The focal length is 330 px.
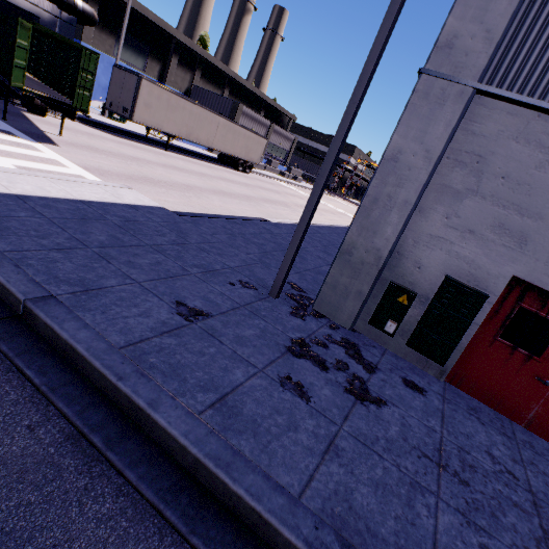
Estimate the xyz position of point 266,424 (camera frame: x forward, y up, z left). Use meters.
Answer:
(3.67, -1.66, 0.07)

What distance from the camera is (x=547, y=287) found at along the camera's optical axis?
5.29 meters

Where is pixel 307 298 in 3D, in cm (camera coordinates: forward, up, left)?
(765, -57, -78)

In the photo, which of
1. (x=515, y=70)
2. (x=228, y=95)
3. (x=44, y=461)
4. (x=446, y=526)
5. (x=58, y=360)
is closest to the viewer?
(x=44, y=461)

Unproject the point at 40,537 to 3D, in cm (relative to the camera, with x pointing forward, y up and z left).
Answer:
(238, -180, 159)

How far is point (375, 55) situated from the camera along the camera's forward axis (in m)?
5.45

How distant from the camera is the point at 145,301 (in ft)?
16.6

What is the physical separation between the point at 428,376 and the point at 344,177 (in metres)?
74.0

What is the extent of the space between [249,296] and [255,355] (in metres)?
1.90

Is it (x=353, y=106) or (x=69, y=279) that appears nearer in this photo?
(x=69, y=279)

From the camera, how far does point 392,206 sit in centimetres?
617

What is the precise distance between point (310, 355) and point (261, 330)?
0.90m

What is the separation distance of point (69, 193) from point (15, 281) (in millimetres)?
4481

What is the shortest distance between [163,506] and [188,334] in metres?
2.24

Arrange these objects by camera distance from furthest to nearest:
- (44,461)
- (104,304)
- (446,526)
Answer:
(104,304), (446,526), (44,461)

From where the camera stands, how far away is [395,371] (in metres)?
5.94

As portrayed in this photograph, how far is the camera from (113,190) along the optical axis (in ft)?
31.9

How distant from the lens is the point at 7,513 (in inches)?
96.5

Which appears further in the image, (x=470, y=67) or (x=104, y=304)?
(x=470, y=67)

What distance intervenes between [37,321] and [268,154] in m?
51.0

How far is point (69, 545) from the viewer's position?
239 centimetres

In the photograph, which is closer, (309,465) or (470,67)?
(309,465)

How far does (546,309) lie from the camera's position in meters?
5.42
